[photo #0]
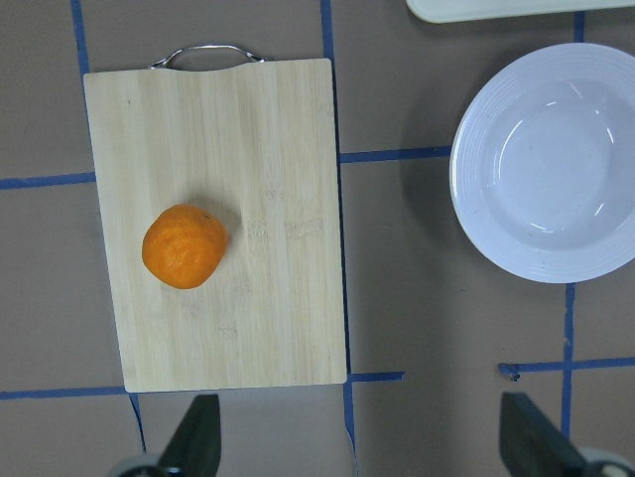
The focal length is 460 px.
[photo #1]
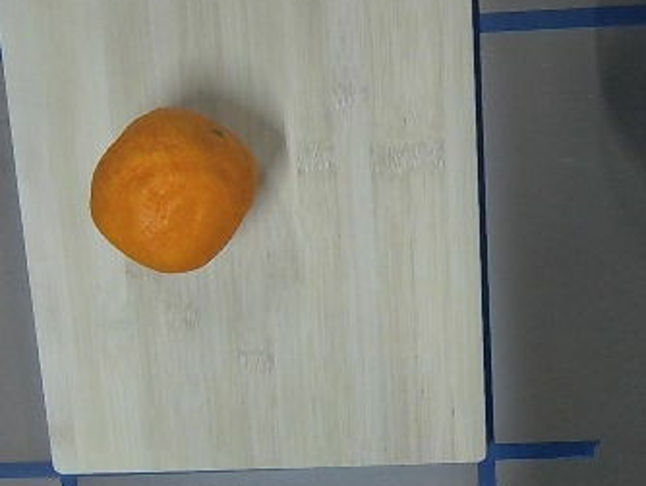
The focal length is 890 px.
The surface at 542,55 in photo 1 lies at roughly 448 millimetres from the camera.
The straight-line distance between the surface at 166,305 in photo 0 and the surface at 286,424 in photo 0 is 189 millimetres.
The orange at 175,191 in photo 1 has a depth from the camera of 420 millimetres.
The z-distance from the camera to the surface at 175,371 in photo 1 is 509 millimetres.
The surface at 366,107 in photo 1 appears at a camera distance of 459 millimetres.
